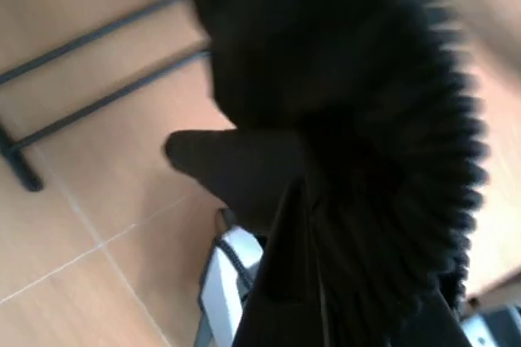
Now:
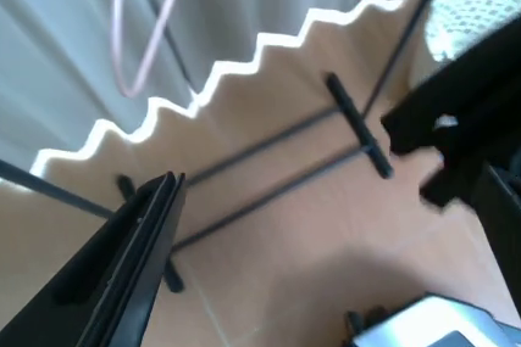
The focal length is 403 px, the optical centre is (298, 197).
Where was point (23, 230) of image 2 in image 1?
out of view
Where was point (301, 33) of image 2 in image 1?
out of view
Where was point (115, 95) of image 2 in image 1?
out of view
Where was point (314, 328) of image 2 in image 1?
[194, 223]
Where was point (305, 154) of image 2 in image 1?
[179, 31]
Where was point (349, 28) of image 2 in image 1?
out of view
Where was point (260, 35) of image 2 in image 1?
out of view
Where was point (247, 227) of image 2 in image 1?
[113, 116]
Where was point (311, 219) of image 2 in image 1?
[188, 109]
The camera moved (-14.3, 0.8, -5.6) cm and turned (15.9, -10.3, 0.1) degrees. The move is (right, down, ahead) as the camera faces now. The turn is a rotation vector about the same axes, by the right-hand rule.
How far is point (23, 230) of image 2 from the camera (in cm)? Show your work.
Match in image 1: out of view, so can't triangulate
Estimated depth ~ 122.9 cm
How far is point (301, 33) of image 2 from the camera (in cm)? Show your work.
Match in image 1: out of view, so can't triangulate
Estimated depth ~ 135.0 cm
